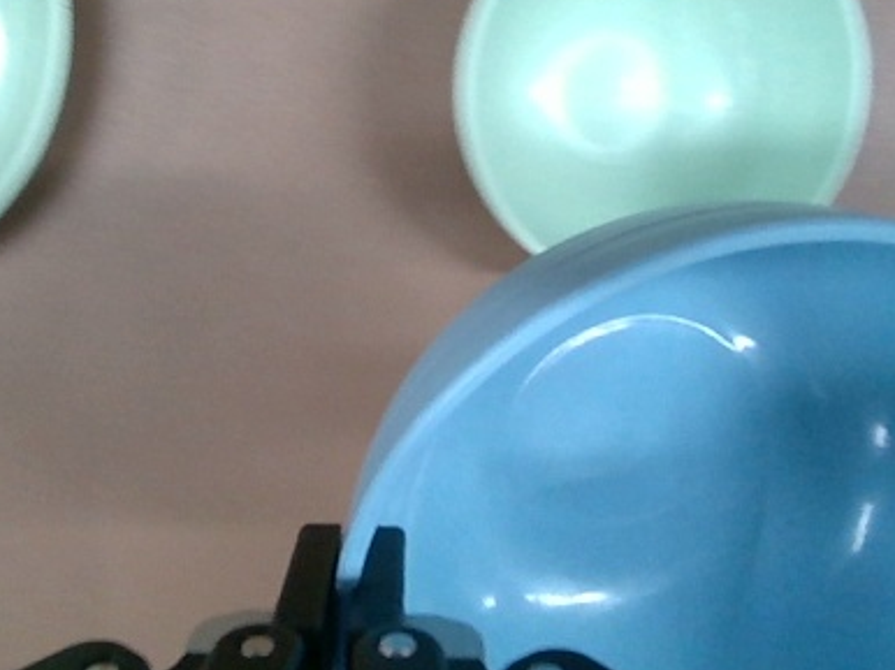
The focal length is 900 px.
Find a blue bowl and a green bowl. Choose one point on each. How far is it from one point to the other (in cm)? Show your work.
Blue bowl: at (787, 460), depth ≈ 18.9 cm
Green bowl: at (664, 52), depth ≈ 33.1 cm
Difference in the image plane ≈ 12.2 cm
Depth difference = 33.1 − 18.9 = 14.2 cm
Distance = √(difference in the image plane² + depth difference²) = √(12.2² + 14.2²) = 18.7 cm
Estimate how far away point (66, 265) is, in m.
0.34
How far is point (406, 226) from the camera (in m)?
0.35
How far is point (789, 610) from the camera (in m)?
0.19
